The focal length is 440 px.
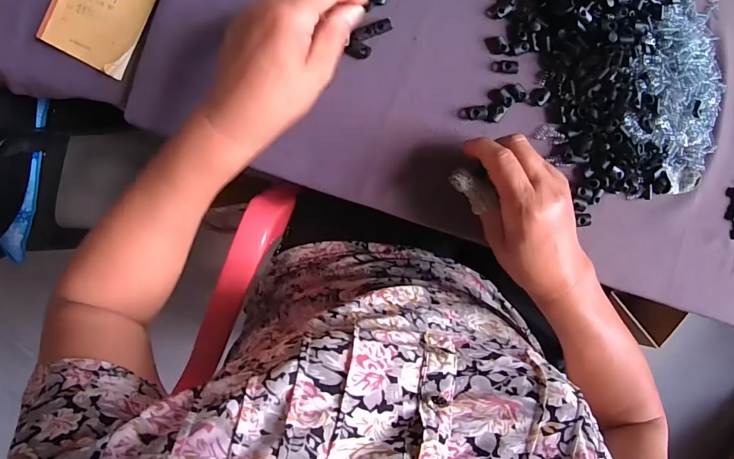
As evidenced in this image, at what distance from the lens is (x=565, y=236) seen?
0.30m

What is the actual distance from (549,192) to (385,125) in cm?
13.9

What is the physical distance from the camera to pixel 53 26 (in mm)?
354

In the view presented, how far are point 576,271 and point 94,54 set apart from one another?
494 millimetres

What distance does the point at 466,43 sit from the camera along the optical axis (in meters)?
0.33

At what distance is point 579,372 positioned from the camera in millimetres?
332

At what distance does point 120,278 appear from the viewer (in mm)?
272

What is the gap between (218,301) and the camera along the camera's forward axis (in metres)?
0.42

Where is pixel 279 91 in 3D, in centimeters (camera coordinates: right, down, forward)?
(-5.1, -8.1, 24.5)

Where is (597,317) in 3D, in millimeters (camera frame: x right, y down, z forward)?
(192, 77, 322)

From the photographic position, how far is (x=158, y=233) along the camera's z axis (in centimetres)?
27.7

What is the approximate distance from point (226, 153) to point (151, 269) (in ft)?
0.35

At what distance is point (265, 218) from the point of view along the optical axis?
0.42 meters

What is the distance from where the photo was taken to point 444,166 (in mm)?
343

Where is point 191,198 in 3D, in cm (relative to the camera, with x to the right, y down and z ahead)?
(-11.7, -2.0, 27.7)
